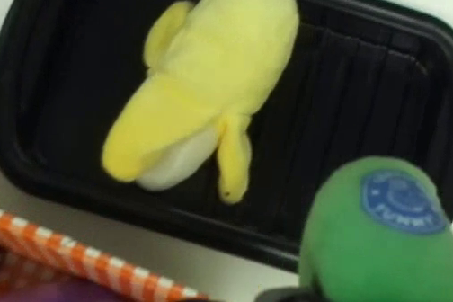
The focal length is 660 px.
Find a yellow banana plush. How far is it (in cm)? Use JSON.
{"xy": [217, 45], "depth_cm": 31.6}
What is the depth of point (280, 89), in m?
0.377
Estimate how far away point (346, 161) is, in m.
0.373
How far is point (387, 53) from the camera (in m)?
0.382
